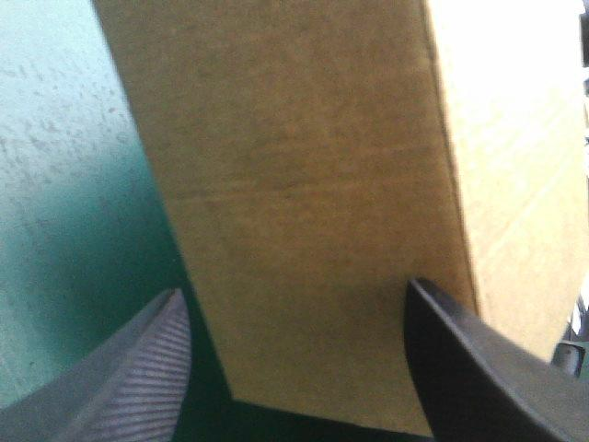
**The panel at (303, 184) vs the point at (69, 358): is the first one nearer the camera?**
Yes

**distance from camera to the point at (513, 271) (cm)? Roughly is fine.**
14 cm

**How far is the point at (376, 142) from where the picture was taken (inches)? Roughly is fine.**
4 in

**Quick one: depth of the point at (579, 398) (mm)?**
66 mm

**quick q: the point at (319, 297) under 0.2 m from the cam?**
Yes

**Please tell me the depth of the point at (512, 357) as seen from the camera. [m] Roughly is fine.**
0.08 m

